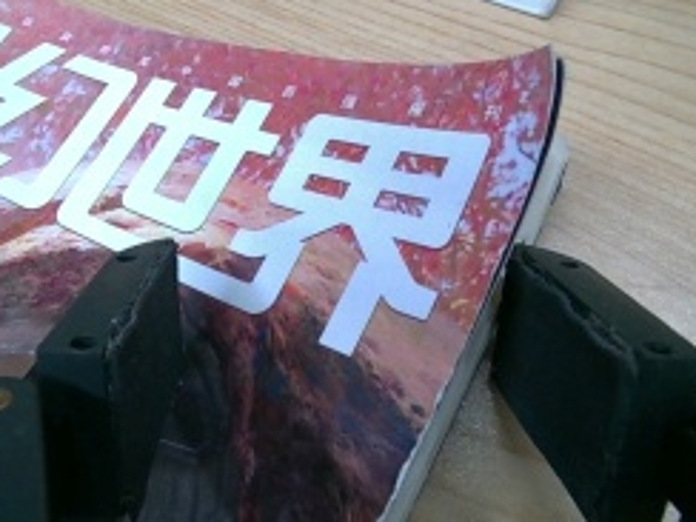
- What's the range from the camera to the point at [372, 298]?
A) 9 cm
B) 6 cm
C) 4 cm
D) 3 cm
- A
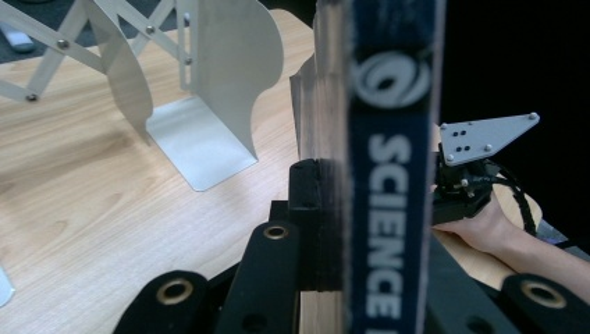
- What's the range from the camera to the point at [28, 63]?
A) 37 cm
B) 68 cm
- A
